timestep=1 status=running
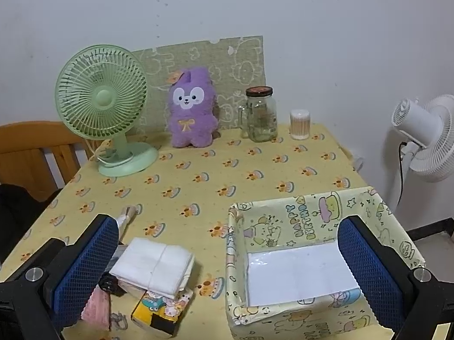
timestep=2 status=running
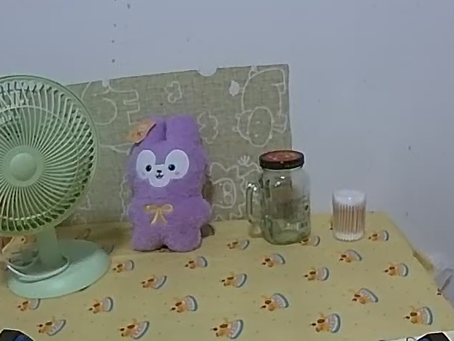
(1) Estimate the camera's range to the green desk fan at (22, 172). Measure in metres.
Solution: 0.515 metres
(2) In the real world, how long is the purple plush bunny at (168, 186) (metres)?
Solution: 0.226 metres
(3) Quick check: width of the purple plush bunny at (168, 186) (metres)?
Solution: 0.133 metres
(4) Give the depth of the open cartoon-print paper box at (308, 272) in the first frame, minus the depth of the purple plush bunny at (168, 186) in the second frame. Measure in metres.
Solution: -0.405 metres
